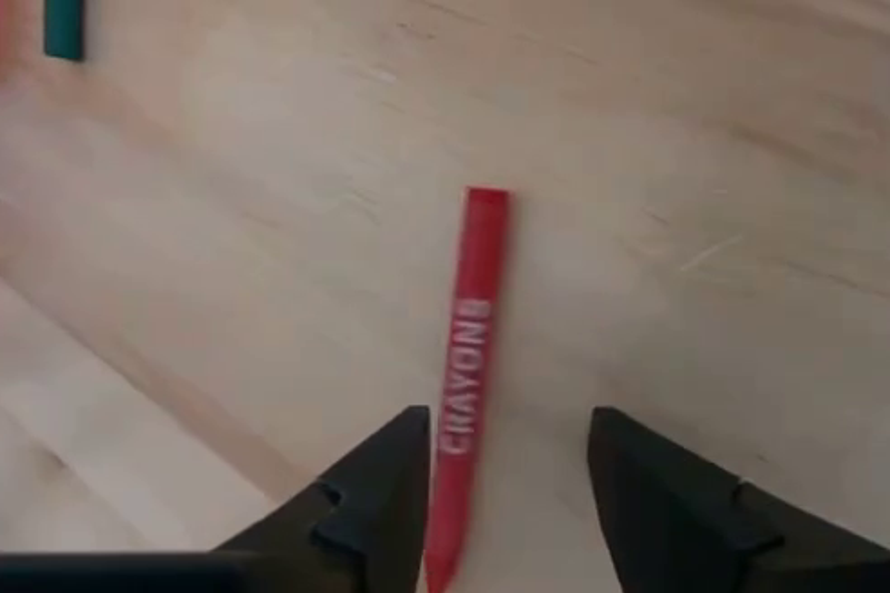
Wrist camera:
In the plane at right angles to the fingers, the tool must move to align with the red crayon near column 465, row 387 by 1.0 cm to the left and 1.4 cm up.
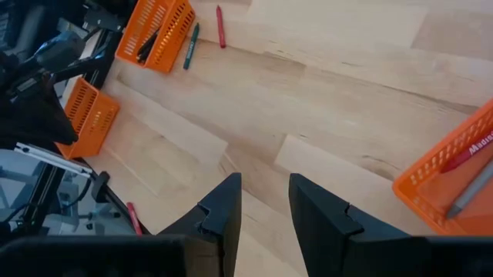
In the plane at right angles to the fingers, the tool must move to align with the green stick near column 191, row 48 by 10.8 cm to the left and 5.5 cm up.
